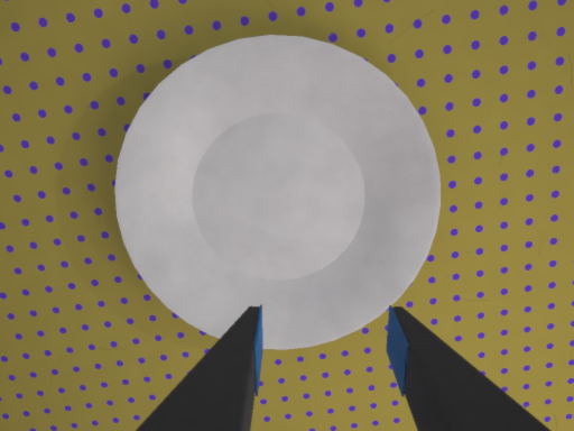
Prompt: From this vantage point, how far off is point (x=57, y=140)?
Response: ~27.4 cm.

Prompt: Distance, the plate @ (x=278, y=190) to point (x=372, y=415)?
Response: ~19.5 cm.

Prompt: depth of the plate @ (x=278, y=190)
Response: ~28.0 cm.

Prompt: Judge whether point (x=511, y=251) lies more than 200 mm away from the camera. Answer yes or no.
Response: Yes.

